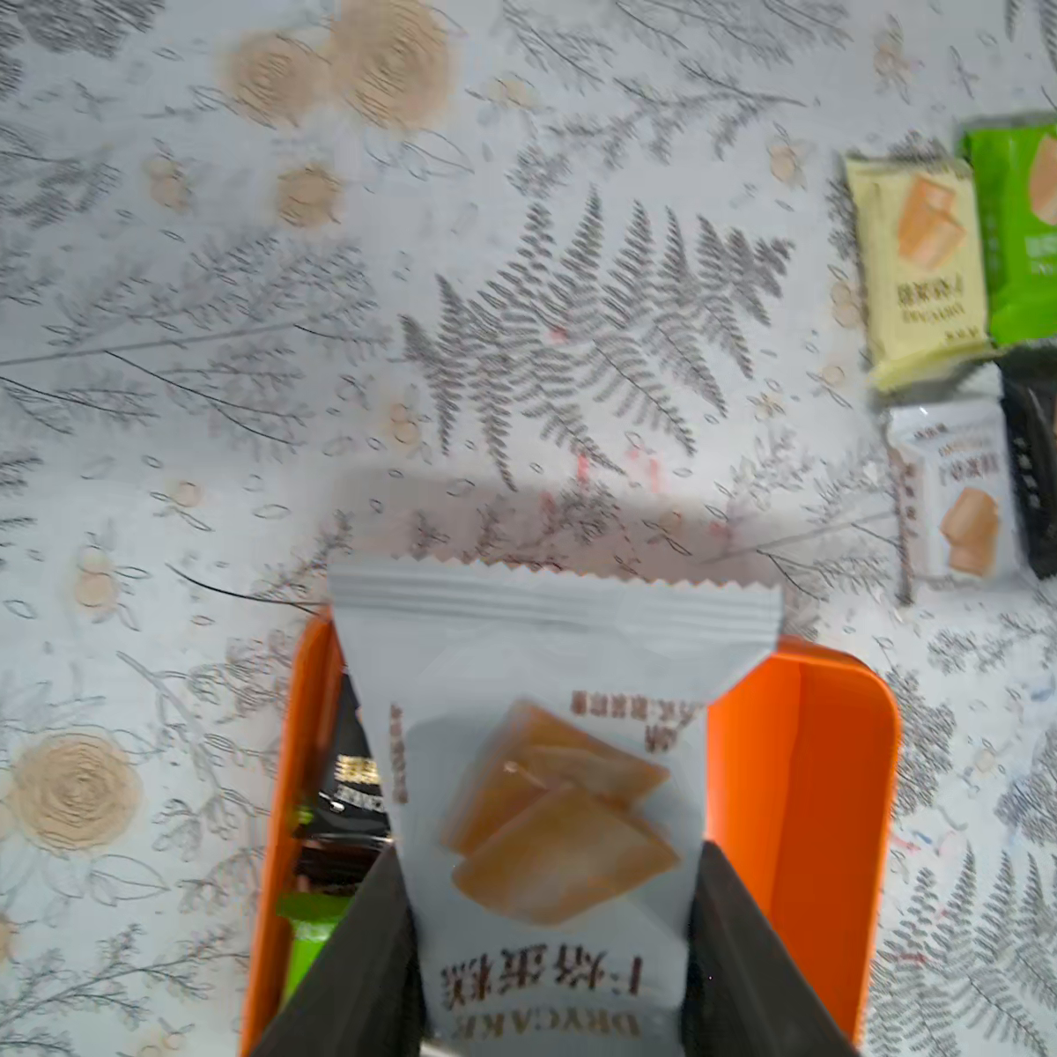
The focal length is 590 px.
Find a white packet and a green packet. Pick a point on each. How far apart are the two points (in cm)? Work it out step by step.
White packet: pixel (950, 464), depth ≈ 23.5 cm
Green packet: pixel (1045, 258), depth ≈ 23.4 cm
Gap in the image plane ≈ 8.5 cm
Depth gap = 23.5 - 23.4 = 0.1 cm
Distance = √(gap in the image plane² + depth gap²) = √(8.5² + 0.1²) = 8.5 cm
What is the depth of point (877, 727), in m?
0.195
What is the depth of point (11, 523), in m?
0.199
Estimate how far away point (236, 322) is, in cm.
20.7
